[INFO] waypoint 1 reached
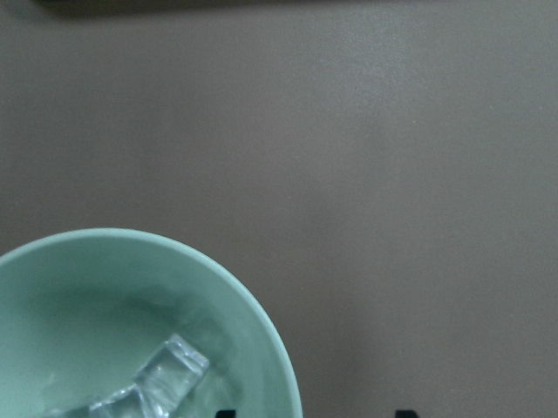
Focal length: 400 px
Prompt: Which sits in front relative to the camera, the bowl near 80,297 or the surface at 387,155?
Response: Looks like the bowl near 80,297.

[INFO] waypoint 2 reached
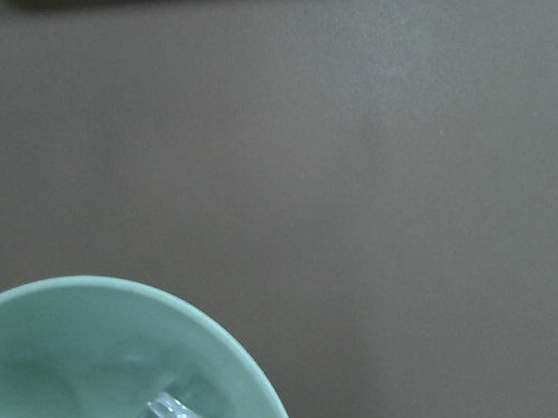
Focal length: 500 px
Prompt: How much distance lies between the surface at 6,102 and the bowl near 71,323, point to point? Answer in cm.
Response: Roughly 11.0 cm in a straight line.

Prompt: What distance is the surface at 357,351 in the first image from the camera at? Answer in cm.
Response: Close to 18.9 cm.

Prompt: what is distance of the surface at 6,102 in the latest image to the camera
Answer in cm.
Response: Around 21.9 cm.

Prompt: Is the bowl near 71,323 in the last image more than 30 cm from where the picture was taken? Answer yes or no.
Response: no

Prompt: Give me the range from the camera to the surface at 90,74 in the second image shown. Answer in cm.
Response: Close to 22.3 cm.

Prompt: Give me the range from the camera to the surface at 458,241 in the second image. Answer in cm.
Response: The camera is 21.2 cm from the surface at 458,241 in the second image.

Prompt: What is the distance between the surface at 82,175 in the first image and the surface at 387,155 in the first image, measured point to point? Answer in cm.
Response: It comes to 15.5 cm.

